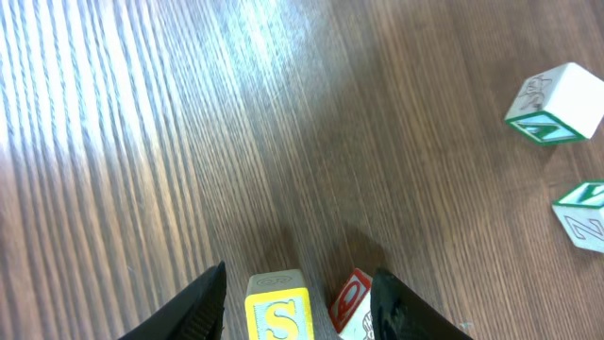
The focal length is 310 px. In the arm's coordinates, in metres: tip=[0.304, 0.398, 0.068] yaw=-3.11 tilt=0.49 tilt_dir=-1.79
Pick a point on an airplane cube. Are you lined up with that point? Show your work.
Airplane cube: pixel (579, 206)
Going straight down, the gripper lands at: (281, 238)
Offset right in the image ≈ 0.165 m
Offset up in the image ≈ 0.018 m
Image right, in the arm's axes = (cos(yaw), sin(yaw)) = (cos(-3.11), sin(-3.11)) = (-1.000, -0.032)
Image up, in the arm's axes = (-sin(yaw), cos(yaw)) = (0.032, -1.000)
Move = offset right × image right + offset up × image up = 0.165 × (-1.000, -0.032) + 0.018 × (0.032, -1.000) = (-0.164, -0.023) m
Goal = tip + move = (0.304, 0.398) + (-0.164, -0.023) = (0.140, 0.375) m
Length of the move = √((-0.164)² + (-0.023)²) = 0.166 m
Lined up (within 0.02 m)? 0.166 ≥ 0.02, so no
